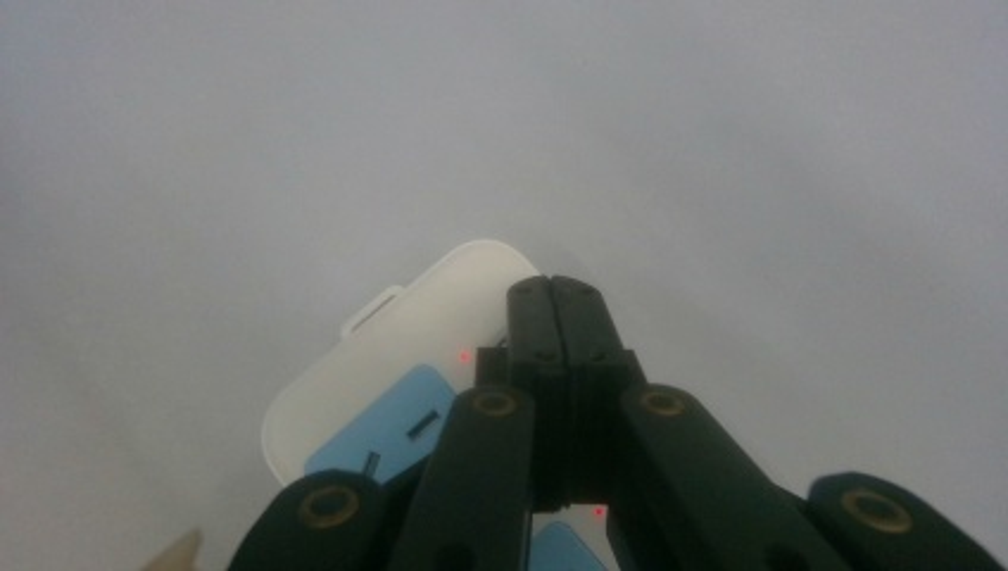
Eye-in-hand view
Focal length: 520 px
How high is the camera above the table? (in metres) 0.141
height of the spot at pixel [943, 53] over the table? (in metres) 0.000
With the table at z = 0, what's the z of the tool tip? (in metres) 0.029
